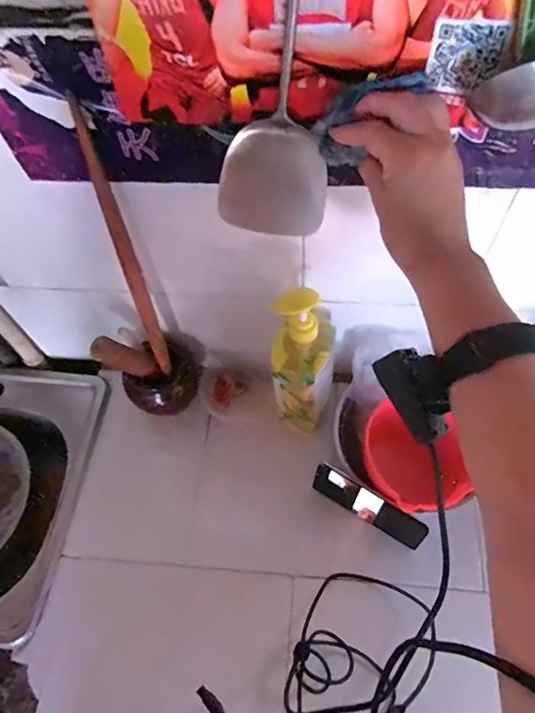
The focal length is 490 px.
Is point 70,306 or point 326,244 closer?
point 326,244

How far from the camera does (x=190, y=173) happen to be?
1.607 feet

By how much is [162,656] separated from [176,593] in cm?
7.8

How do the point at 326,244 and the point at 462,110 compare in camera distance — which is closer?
the point at 462,110

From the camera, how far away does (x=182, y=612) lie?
0.664 metres

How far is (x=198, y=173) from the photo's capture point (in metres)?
0.490

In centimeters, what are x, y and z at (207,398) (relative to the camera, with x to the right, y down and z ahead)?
(-9.7, 7.1, 80.0)

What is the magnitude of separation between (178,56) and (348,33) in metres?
0.126

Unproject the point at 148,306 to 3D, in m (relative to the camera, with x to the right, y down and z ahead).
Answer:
(-0.146, -0.059, 0.615)

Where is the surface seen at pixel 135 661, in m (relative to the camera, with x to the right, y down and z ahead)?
(-0.174, 0.405, 0.633)

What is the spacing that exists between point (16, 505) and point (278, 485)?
42.6 cm

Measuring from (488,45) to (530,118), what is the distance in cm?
5.8

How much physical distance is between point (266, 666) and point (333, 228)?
54.2 cm

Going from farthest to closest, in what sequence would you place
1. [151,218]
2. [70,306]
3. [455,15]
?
[70,306] → [151,218] → [455,15]

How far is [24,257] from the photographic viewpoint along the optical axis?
26.07 inches

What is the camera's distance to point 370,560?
660 mm

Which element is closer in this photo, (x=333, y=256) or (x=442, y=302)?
(x=442, y=302)

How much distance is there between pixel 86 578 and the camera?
67.4 centimetres

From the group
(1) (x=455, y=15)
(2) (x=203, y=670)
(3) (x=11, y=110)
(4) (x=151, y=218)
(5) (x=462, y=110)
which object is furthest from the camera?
(2) (x=203, y=670)

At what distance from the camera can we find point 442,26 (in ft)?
1.133

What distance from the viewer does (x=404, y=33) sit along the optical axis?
1.154 feet

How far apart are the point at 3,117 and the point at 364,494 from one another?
58.7 cm

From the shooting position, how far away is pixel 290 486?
748 mm
